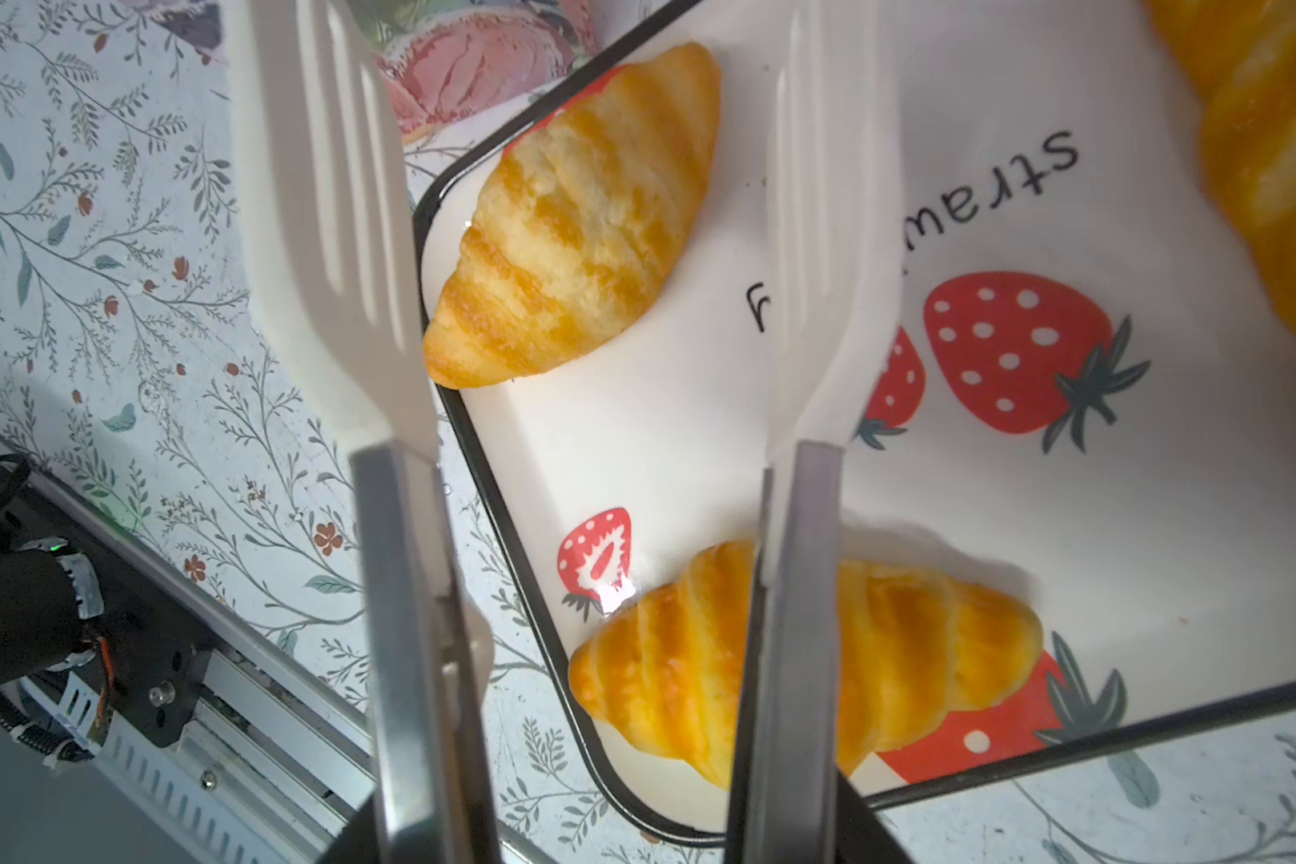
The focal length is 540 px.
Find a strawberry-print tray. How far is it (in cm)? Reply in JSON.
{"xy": [684, 437], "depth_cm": 20.7}
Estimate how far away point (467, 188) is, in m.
0.22
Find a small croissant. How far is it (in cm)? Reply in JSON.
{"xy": [576, 221], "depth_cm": 16.9}
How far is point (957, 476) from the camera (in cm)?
18.2
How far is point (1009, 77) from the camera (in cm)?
17.0
